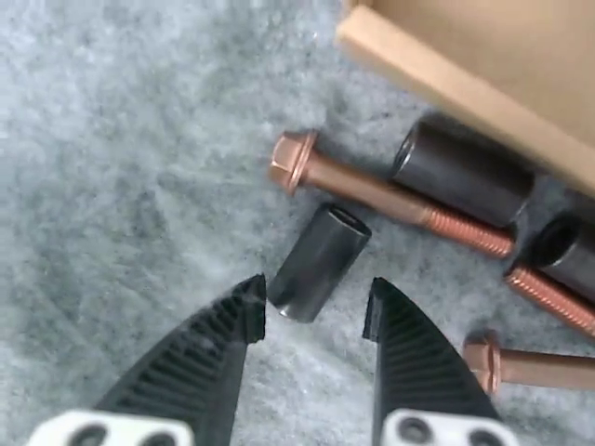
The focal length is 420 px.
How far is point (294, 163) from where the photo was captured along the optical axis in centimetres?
12.1

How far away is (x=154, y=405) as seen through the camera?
3.19 inches

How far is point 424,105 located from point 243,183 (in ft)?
0.20

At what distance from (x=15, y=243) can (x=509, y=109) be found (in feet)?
0.54

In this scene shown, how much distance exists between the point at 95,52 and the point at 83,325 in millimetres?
95

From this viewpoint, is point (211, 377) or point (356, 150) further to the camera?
point (356, 150)

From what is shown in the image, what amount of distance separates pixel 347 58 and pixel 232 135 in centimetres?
4.2

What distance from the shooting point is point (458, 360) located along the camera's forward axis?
96 mm

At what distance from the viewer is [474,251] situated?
13.2 cm

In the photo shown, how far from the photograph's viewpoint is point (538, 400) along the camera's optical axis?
139 millimetres

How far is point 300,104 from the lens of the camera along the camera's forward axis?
0.423 feet

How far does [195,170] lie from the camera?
138mm

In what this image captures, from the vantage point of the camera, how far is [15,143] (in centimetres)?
14.3

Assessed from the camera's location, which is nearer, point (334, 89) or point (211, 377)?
point (211, 377)

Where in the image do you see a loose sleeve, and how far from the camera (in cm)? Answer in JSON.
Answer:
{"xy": [318, 263], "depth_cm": 12.5}

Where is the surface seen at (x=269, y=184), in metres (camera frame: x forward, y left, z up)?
(0.136, 0.012, 0.013)

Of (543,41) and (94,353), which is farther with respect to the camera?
(94,353)

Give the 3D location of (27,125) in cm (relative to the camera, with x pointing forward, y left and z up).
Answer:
(14.1, 9.4, 3.3)

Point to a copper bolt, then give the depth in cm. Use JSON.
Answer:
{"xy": [363, 186], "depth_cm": 12.3}
